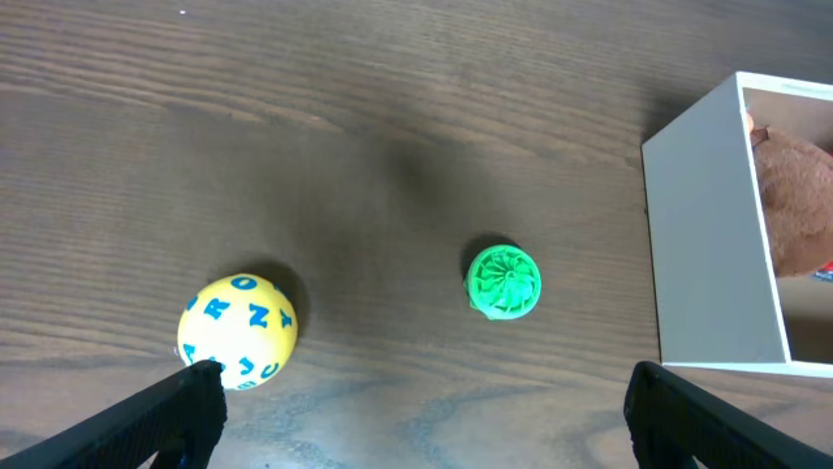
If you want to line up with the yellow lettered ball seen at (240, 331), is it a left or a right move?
left
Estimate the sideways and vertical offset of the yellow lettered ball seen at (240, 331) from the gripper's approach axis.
9.6 cm left and 7.5 cm down
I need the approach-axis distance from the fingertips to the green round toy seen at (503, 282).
17.5 cm
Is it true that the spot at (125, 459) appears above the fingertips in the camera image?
no
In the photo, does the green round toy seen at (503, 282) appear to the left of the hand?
no
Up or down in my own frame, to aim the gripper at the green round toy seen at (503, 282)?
down
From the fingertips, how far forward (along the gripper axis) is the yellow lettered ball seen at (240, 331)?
11.1 cm
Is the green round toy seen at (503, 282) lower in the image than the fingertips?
no
